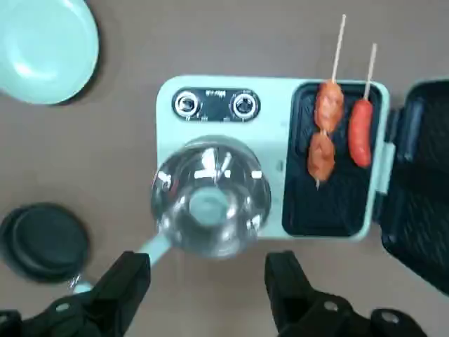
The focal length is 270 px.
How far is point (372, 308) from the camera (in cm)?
54.0
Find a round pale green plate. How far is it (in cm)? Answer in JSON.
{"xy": [49, 36], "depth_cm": 43.6}
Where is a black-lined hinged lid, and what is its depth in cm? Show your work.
Position in the image: (414, 219)
Endpoints: (414, 87), (414, 271)
Apparent size = 271 - 87 = 184 px
Physical size ~ 25.0 cm
Depth = focal length * physical size / apparent size = 270 * 25.0 / 184 = 36.7 cm
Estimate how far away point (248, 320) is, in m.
0.551
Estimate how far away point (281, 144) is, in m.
0.422
